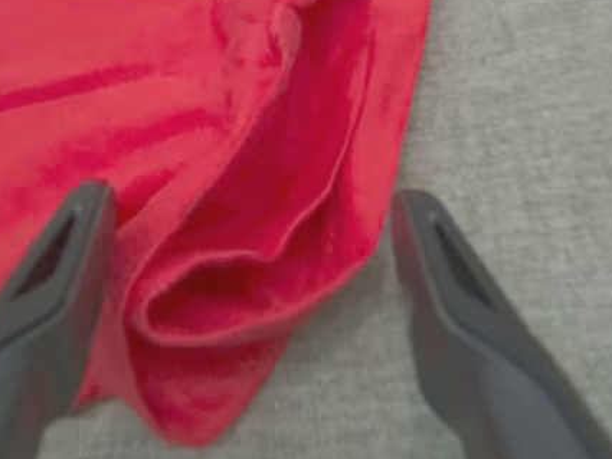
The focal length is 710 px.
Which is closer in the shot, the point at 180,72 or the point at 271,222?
the point at 271,222

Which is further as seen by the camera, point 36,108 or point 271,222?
point 36,108

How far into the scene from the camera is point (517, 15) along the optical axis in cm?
14.6

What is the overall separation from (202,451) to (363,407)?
0.027m

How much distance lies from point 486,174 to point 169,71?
7.1 centimetres

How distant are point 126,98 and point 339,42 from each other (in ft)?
0.159

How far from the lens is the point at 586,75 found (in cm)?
13.4

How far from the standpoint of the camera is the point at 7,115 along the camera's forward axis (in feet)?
0.510

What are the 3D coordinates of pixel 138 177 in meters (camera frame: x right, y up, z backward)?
(-0.033, 0.010, -0.135)

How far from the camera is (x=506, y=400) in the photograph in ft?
0.243

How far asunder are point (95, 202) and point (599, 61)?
0.321 feet

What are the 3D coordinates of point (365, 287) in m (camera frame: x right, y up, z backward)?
(0.010, -0.010, -0.124)

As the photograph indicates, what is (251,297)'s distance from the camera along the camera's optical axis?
0.395ft

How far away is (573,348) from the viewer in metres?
0.111

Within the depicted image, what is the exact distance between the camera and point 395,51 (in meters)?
0.140

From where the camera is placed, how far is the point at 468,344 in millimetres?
80

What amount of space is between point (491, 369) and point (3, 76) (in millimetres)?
133

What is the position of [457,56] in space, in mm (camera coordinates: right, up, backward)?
(31, 36, -143)

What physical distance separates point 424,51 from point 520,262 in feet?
0.169

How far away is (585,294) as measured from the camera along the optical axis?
0.376 feet
